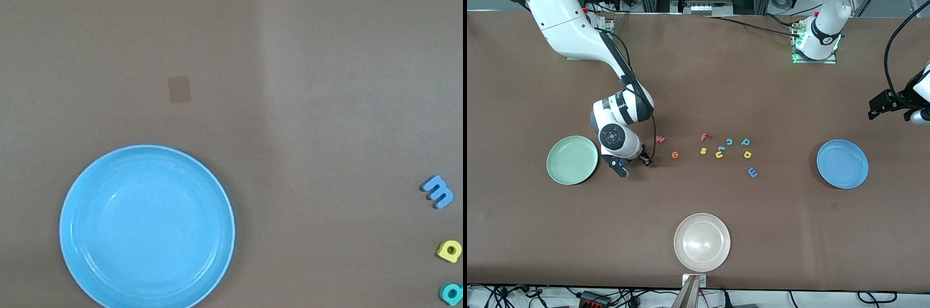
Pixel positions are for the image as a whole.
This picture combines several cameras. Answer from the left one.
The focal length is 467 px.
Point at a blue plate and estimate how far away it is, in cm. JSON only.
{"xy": [147, 231], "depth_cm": 54.4}
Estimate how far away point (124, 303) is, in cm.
54.1
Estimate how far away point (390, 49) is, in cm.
54.0
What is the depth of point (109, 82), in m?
0.534
